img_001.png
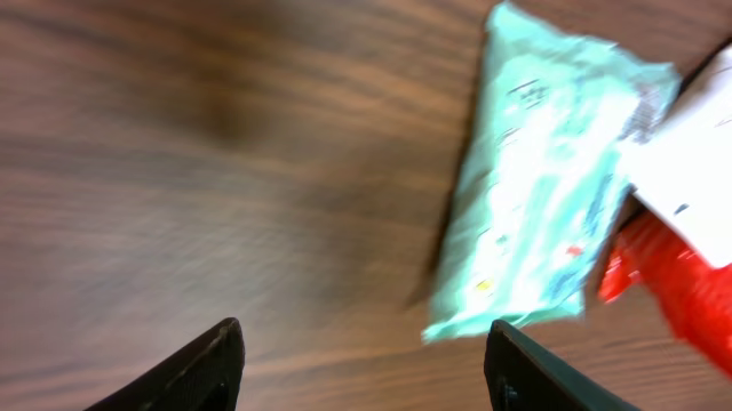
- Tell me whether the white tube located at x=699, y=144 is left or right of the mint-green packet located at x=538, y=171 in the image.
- right
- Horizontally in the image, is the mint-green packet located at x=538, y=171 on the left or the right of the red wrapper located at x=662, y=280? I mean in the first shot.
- left
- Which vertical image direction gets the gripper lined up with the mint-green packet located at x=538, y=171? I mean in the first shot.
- up
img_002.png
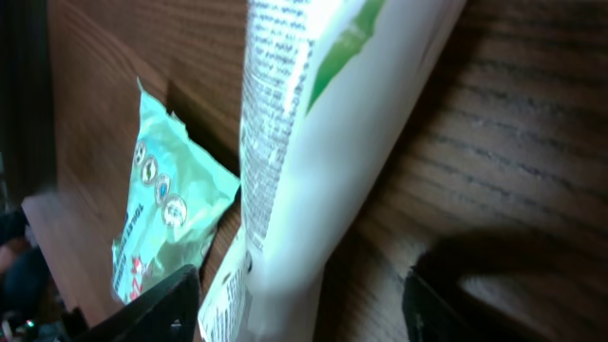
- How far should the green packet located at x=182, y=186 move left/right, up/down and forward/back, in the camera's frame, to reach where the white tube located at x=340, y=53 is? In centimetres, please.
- right by 5.8cm, up by 2.9cm, back by 7.7cm
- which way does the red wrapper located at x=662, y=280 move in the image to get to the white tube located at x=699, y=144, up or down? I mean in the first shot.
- up
